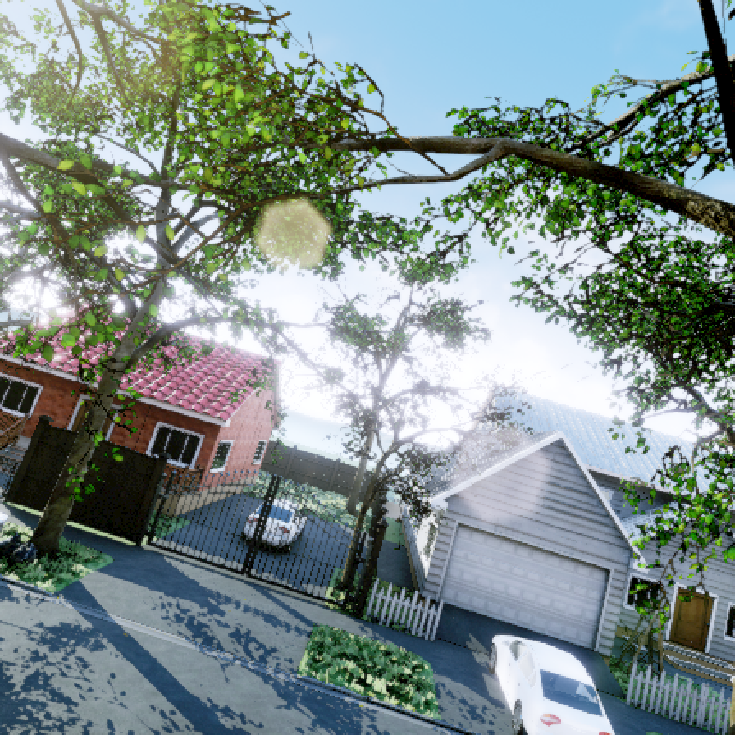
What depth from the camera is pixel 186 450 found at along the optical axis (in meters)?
21.5

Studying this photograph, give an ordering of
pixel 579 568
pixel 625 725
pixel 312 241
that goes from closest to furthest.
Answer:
pixel 312 241
pixel 625 725
pixel 579 568

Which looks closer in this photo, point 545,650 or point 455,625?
point 545,650

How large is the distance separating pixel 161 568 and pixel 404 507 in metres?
21.8

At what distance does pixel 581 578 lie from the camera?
55.4ft

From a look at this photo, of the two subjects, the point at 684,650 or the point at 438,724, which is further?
the point at 684,650

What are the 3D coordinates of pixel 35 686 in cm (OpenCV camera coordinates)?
(-498, 477, 836)

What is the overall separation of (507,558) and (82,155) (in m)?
16.4

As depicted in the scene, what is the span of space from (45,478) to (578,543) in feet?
53.7

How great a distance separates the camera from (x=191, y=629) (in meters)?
11.7

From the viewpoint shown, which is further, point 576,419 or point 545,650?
point 576,419

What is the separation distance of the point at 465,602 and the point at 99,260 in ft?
49.2

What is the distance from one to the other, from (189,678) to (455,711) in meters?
5.57

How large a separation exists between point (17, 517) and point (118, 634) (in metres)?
6.54

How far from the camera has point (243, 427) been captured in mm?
24903

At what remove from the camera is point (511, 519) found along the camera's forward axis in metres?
17.1

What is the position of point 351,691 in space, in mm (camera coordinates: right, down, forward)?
(-289, 6498, 11020)

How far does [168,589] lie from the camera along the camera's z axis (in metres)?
13.2

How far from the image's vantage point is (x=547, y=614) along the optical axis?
55.1 ft

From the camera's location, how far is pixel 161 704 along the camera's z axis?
8.83 metres

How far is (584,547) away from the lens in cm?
1690

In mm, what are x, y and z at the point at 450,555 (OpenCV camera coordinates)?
(2689, 5955, 17123)

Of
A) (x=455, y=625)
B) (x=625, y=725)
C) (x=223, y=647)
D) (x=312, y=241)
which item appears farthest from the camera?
(x=455, y=625)
